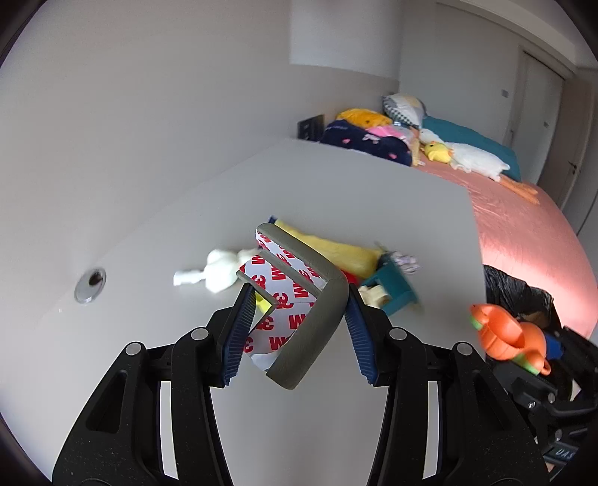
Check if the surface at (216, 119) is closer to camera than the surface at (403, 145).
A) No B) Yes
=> B) Yes
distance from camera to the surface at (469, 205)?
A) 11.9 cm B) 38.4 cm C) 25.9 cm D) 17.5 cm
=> B) 38.4 cm
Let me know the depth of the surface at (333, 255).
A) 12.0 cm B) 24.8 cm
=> B) 24.8 cm
